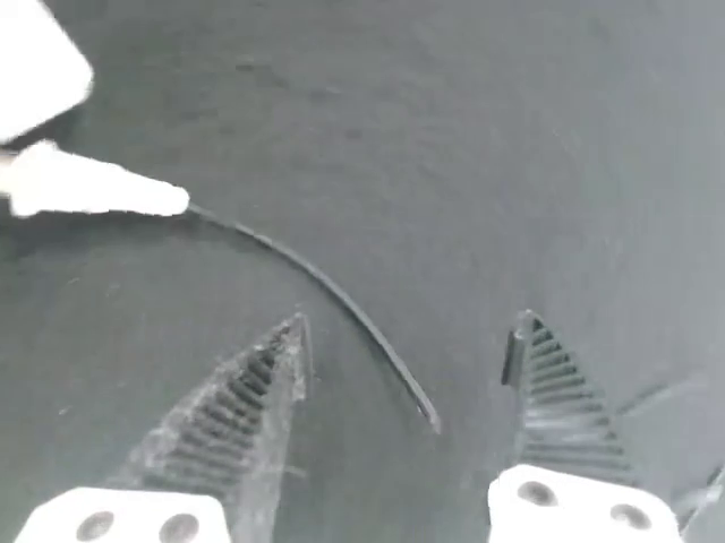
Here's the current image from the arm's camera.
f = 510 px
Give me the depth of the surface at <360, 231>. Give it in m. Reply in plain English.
The estimated depth of the surface at <360, 231> from the camera is 0.196 meters.
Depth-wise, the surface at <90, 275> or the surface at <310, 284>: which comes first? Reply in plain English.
Comparing the surface at <90, 275> with the surface at <310, 284>, the nearer to the camera is the surface at <90, 275>.
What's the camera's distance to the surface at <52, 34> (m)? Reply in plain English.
Measured from the camera, the surface at <52, 34> is 0.135 meters away.
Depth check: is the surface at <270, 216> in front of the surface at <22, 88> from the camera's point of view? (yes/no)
no
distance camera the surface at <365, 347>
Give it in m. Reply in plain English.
The camera's distance to the surface at <365, 347> comes out to 0.200 meters.
